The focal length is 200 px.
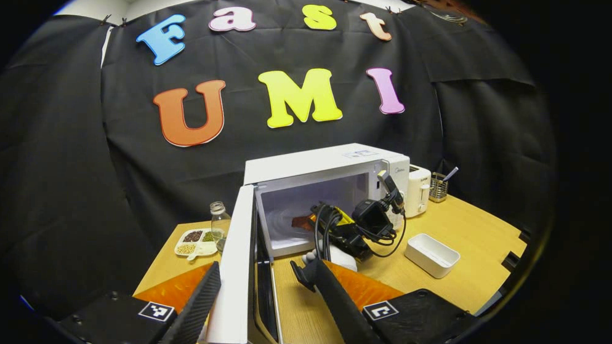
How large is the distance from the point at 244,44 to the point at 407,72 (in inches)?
36.21

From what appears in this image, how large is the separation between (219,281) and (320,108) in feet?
2.859

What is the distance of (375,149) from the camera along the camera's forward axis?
584mm

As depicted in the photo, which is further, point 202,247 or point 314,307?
point 202,247

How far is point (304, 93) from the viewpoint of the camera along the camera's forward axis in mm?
832

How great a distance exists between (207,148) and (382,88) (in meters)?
0.928

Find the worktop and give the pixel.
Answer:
[471, 226]

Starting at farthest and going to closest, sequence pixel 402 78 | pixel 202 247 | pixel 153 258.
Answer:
pixel 402 78, pixel 153 258, pixel 202 247

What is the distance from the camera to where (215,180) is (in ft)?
2.413

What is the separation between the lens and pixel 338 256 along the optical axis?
29.4 centimetres

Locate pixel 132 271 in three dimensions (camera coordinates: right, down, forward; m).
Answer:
(-0.720, 0.492, 0.481)

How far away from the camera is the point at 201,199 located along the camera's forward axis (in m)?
0.716

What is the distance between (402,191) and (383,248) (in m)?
0.177

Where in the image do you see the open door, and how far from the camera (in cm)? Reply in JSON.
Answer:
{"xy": [237, 276], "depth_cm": 13.0}

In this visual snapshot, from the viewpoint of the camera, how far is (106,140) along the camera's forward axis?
474 millimetres

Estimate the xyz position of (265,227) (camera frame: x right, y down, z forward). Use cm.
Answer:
(-8.7, 14.1, 41.5)

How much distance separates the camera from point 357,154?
0.547 m

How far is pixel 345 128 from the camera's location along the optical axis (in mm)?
911

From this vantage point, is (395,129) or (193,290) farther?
(395,129)
